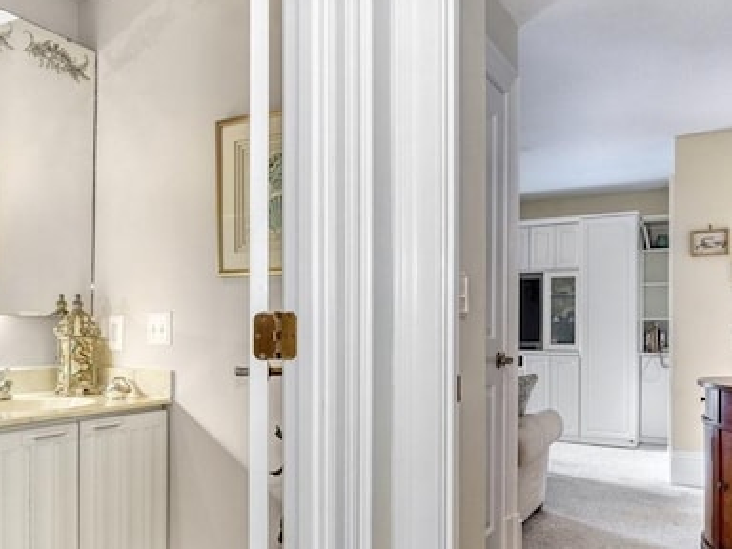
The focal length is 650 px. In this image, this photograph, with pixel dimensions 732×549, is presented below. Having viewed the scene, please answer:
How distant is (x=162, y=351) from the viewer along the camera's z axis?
2.54 meters

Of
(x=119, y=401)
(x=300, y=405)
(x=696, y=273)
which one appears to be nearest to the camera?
(x=300, y=405)

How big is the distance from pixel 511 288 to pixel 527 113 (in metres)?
1.96

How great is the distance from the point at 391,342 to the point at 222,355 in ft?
3.68

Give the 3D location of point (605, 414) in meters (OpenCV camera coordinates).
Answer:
(2.28, 1.37, 6.59)

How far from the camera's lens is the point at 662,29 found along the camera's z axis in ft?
11.3

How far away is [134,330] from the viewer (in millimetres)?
2592

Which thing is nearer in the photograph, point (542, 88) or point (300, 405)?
point (300, 405)

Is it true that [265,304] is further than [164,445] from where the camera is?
No

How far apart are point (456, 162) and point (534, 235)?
576 centimetres

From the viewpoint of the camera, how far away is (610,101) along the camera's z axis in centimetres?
446

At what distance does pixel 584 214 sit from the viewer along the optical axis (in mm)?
7191

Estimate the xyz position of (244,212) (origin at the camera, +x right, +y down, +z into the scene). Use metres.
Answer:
(-0.46, -0.23, 2.41)

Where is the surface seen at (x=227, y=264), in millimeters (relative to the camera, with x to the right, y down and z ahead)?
(-523, -38, 2411)

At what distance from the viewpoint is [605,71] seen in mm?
3939

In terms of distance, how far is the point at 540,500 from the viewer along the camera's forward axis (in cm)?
403

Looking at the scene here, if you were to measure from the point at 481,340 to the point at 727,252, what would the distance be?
142 inches

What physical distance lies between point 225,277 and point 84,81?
1.12 metres

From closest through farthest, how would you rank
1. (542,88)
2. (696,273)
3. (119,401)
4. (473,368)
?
(473,368)
(119,401)
(542,88)
(696,273)

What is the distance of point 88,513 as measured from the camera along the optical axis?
216 cm

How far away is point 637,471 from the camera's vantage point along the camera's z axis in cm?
537

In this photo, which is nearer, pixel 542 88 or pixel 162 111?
pixel 162 111

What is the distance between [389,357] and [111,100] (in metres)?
1.93
